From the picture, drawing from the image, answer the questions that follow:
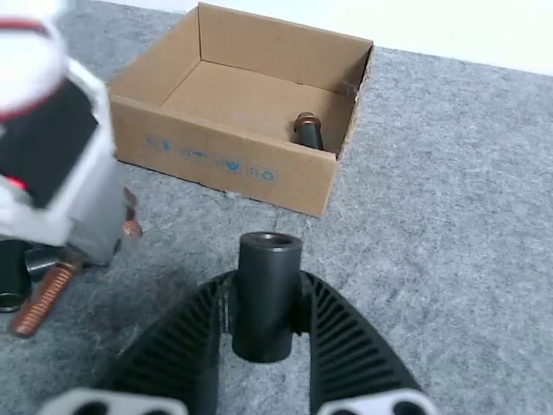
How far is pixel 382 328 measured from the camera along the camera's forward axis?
8.05 inches

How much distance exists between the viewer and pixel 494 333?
0.683ft

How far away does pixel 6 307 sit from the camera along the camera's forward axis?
7.47 inches

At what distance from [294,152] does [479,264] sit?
0.432 ft

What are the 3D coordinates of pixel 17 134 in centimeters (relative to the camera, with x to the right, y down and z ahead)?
(-6.4, -1.7, 9.2)

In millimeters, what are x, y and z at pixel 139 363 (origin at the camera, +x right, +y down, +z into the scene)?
(-30, 32, 81)

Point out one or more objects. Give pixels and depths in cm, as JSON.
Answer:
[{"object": "open cardboard box", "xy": [217, 160], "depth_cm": 23.7}, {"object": "upright sleeve", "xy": [269, 260], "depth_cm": 10.6}]

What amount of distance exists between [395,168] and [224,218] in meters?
0.133

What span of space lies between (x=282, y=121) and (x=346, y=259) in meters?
0.134

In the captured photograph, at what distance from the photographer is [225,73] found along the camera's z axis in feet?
1.145

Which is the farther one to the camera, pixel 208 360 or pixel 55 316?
pixel 55 316

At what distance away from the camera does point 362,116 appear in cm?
32.8

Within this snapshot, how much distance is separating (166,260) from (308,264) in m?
0.081

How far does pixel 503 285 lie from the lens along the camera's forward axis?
0.750ft

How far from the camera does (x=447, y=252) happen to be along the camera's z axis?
0.241 meters

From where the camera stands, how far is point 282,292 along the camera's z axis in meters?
0.111

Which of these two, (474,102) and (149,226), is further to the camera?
(474,102)

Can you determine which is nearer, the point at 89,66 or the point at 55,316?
the point at 55,316
